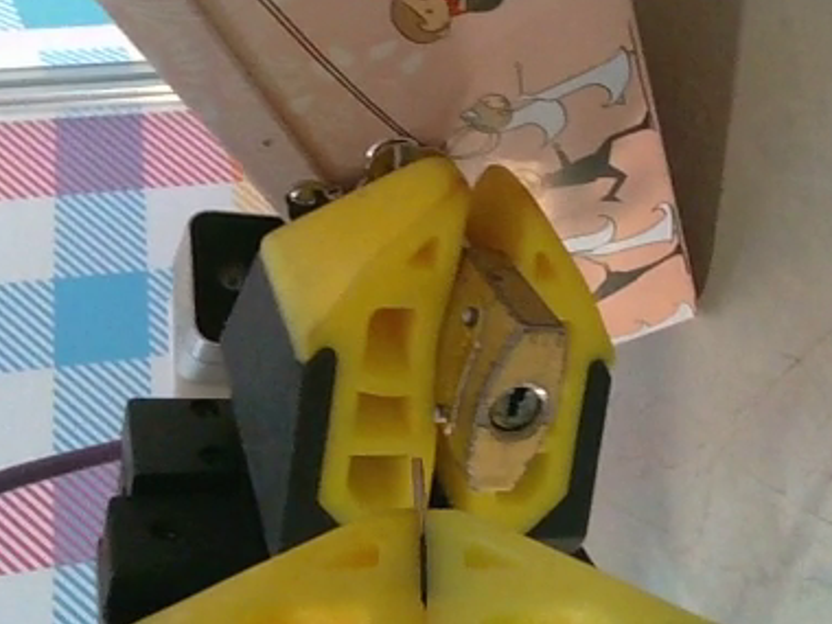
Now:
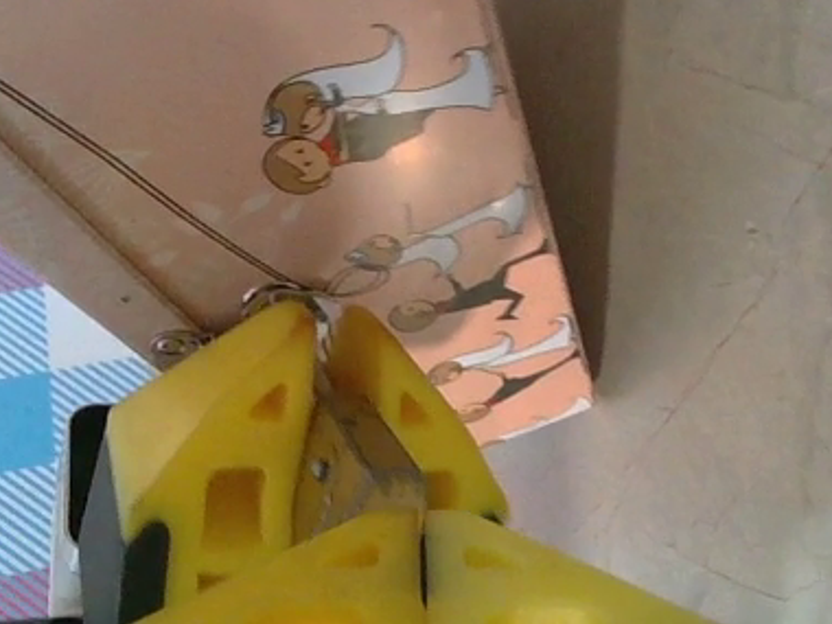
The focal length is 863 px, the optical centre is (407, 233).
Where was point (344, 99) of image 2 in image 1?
moved
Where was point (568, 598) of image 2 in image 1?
on the gripper
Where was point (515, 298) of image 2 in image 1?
moved
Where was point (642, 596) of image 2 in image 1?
on the gripper
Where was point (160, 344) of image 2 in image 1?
moved
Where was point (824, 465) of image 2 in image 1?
out of view
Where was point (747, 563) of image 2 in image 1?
out of view
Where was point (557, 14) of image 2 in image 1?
out of view
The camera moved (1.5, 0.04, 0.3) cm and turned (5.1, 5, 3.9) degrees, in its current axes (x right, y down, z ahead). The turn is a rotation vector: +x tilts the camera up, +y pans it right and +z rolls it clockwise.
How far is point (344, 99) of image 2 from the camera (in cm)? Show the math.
Match in image 1: it moved, so can't triangulate
Depth ≈ 12.4 cm
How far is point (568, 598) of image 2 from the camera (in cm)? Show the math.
Match in image 1: it moves with the camera, so can't triangulate
Depth ≈ 7.1 cm
